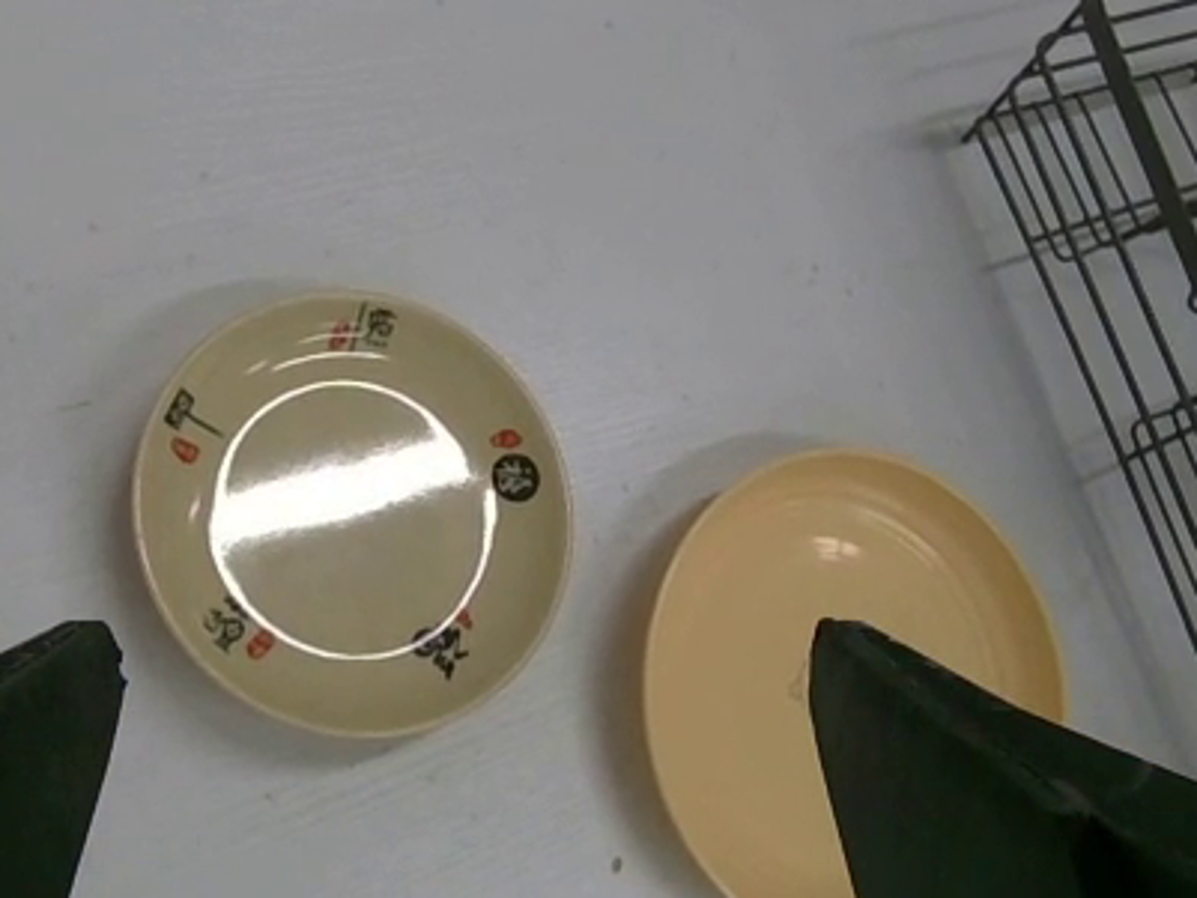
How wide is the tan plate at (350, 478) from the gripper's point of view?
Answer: 147 mm.
